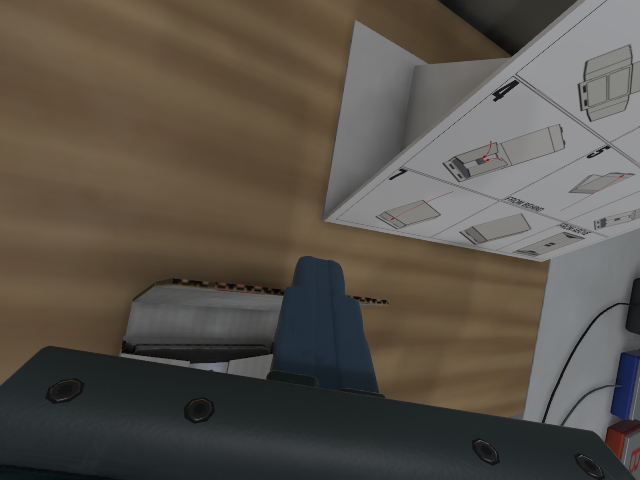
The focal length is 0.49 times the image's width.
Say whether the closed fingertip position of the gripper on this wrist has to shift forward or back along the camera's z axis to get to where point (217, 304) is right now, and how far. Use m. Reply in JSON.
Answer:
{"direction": "forward", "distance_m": 0.083}

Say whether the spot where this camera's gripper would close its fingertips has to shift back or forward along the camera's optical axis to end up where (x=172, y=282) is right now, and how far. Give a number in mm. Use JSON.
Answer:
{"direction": "back", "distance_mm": 27}

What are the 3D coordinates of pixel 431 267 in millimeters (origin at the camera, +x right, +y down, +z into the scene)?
(138, 34, 404)

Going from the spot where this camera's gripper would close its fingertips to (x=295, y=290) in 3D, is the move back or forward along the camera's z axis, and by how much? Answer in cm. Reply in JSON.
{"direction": "back", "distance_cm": 3.5}

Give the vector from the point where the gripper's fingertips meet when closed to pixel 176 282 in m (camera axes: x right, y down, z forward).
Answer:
(-0.053, -0.001, -0.027)

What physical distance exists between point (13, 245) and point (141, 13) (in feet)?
0.574

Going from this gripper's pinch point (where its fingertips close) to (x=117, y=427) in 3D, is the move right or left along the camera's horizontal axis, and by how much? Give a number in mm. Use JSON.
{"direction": "left", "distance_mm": 28}

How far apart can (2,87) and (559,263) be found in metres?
0.728

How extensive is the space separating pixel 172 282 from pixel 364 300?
3.65 inches

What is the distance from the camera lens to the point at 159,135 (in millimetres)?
239

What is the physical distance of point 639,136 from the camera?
24.6cm

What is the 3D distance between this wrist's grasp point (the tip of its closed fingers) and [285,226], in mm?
152

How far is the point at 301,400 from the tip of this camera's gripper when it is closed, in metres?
0.093

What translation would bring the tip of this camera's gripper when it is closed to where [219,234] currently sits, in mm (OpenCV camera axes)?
(-81, -22, 117)

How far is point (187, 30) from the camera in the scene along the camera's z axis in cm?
24.1

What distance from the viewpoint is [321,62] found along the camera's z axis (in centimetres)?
30.0

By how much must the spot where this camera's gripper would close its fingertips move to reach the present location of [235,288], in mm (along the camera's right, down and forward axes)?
(-33, 3, -17)

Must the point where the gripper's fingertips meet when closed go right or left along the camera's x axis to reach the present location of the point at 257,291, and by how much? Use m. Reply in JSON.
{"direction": "left", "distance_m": 0.025}

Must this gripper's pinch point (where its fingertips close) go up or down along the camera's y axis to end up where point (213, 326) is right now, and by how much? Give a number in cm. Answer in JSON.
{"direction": "down", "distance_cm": 5.4}

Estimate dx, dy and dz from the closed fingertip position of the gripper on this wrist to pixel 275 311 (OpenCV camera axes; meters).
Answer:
(-0.038, 0.047, 0.145)
